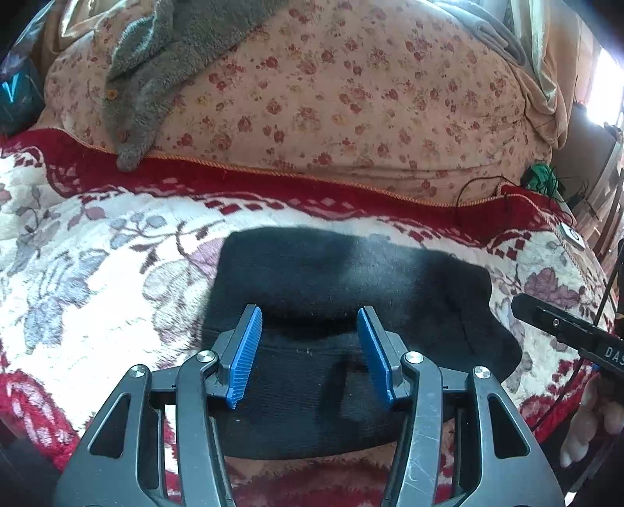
(1) please estimate depth for the surface at (159, 383)
(in millimetres)
Solution: 66
(2) Between the surface at (324, 427) and the surface at (117, 297), what's the distance? (in millimetres)
Solution: 197
(3) Work out how far the surface at (313, 337) is from the surface at (303, 358). (in millimetres)
Solution: 15
(4) Report the depth value at the surface at (117, 297). (in millimetres)
Solution: 163
